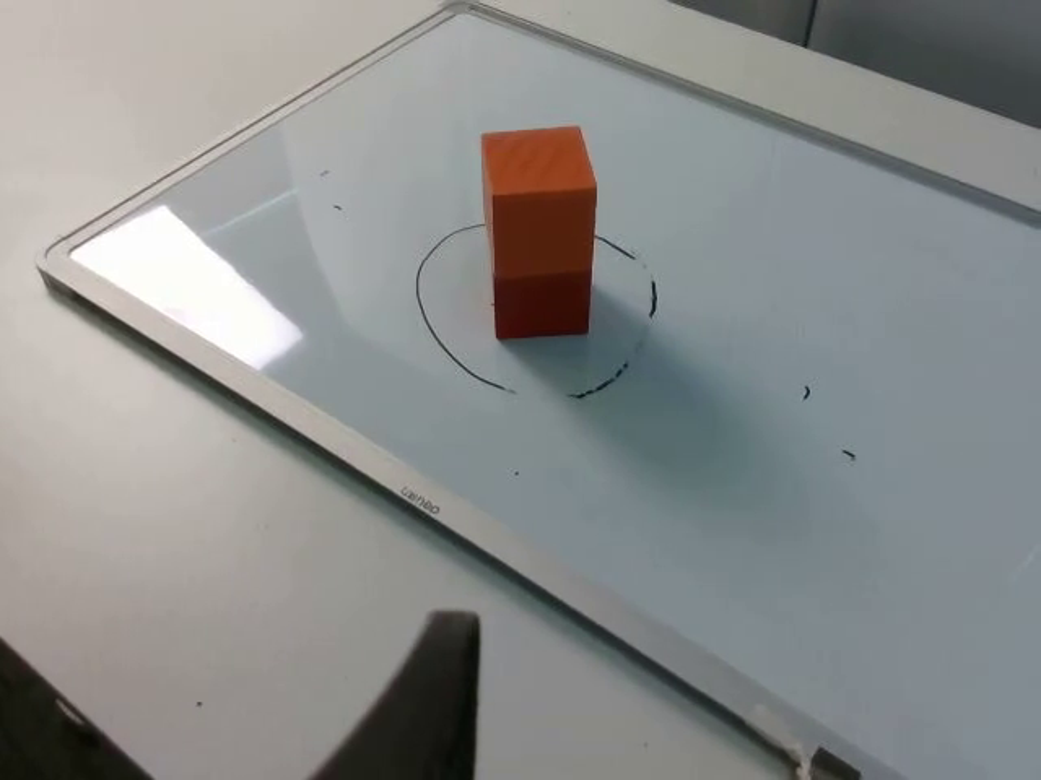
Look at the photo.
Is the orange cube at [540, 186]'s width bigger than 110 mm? nope
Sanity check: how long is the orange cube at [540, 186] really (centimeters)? 10.5 cm
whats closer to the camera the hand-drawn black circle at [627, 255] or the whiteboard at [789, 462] the whiteboard
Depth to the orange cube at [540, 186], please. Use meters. 0.455 m
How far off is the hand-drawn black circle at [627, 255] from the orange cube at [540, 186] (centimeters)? 13.4 cm
